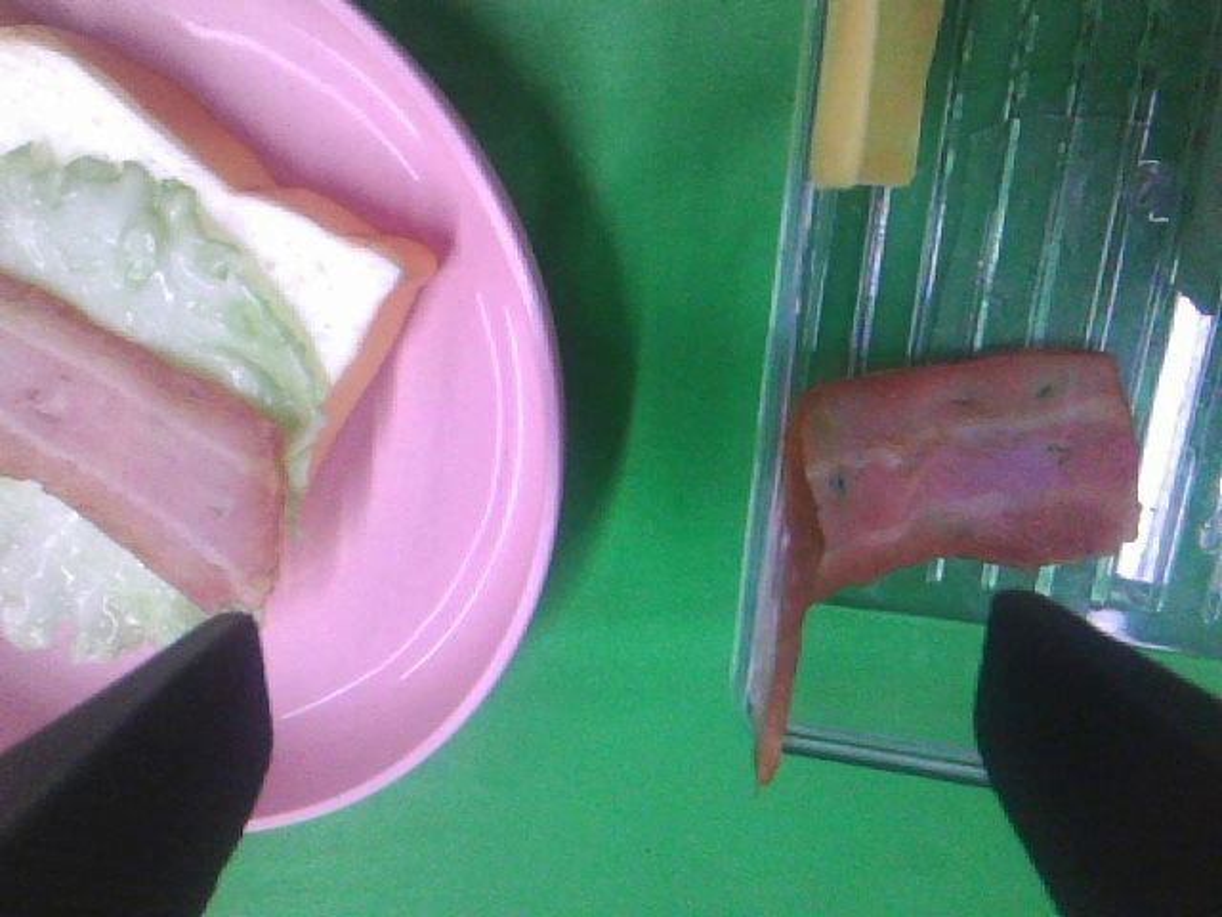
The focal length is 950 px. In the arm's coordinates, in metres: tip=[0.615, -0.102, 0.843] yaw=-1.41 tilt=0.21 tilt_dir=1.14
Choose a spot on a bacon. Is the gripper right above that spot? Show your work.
Bacon: at (965, 480)
Spot straight below the gripper: (676, 468)
Offset right in the image ~ 0.058 m
Offset up in the image ~ 0.003 m
Image right, in the arm's axes = (cos(yaw), sin(yaw)) = (cos(-1.41), sin(-1.41)) = (0.160, -0.987)
Image up, in the arm's axes = (-sin(yaw), cos(yaw)) = (0.987, 0.160)
Move = offset right * image right + offset up * image up = 0.058 * (0.160, -0.987) + 0.003 * (0.987, 0.160) = (0.012, -0.057) m
Target = tip + move = (0.615, -0.102) + (0.012, -0.057) = (0.627, -0.159) m
Distance to move = sqrt(0.012**2 + (-0.057)**2) = 0.058 m
Lined up (within 0.02 m)? 0.058 >= 0.02, so no
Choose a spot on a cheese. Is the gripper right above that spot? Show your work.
Cheese: at (877, 86)
Spot straight below the gripper: (676, 468)
Offset right in the image ~ 0.028 m
Offset up in the image ~ 0.070 m
Image right, in the arm's axes = (cos(yaw), sin(yaw)) = (cos(-1.41), sin(-1.41)) = (0.160, -0.987)
Image up, in the arm's axes = (-sin(yaw), cos(yaw)) = (0.987, 0.160)
Move = offset right * image right + offset up * image up = 0.028 * (0.160, -0.987) + 0.070 * (0.987, 0.160) = (0.074, -0.016) m
Target = tip + move = (0.615, -0.102) + (0.074, -0.016) = (0.689, -0.118) m
Distance to move = sqrt(0.074**2 + (-0.016)**2) = 0.076 m
Lined up (within 0.02 m)? 0.076 >= 0.02, so no
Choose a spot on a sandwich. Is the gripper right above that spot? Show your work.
Sandwich: at (155, 383)
Spot straight below the gripper: (676, 468)
Offset right in the image ~ -0.103 m
Offset up in the image ~ 0.020 m
Image right, in the arm's axes = (cos(yaw), sin(yaw)) = (cos(-1.41), sin(-1.41)) = (0.160, -0.987)
Image up, in the arm's axes = (-sin(yaw), cos(yaw)) = (0.987, 0.160)
Move = offset right * image right + offset up * image up = -0.103 * (0.160, -0.987) + 0.020 * (0.987, 0.160) = (0.003, 0.105) m
Target = tip + move = (0.615, -0.102) + (0.003, 0.105) = (0.618, 0.003) m
Distance to move = sqrt(0.003**2 + 0.105**2) = 0.105 m
Lined up (within 0.02 m)? 0.105 >= 0.02, so no
